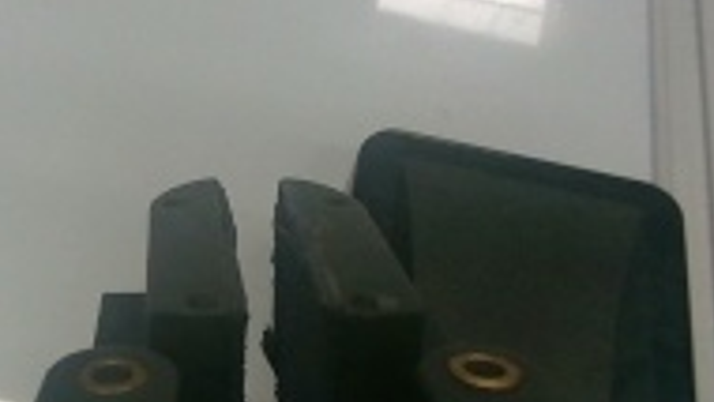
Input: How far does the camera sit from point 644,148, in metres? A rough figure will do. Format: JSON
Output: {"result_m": 0.19}
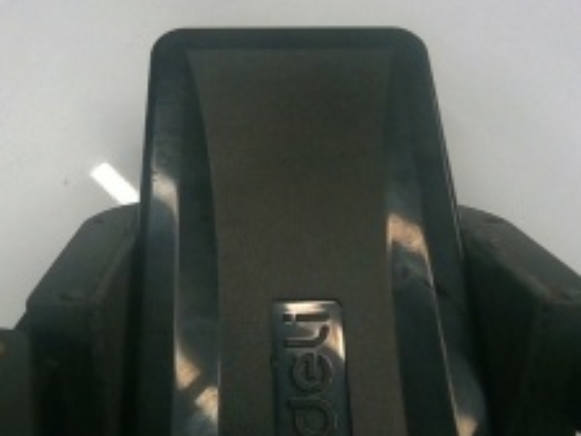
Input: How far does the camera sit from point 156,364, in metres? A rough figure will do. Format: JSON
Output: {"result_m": 0.08}
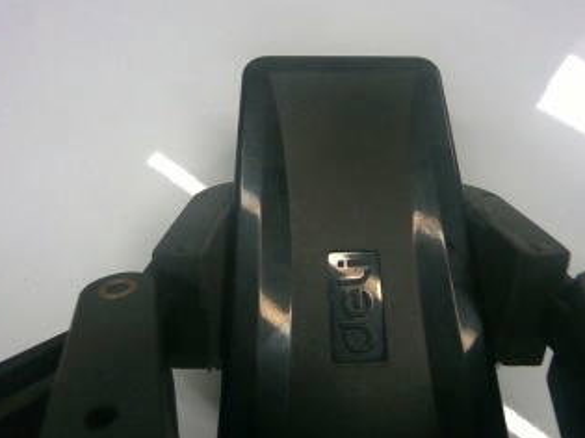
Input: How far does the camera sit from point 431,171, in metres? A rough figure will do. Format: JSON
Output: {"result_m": 0.09}
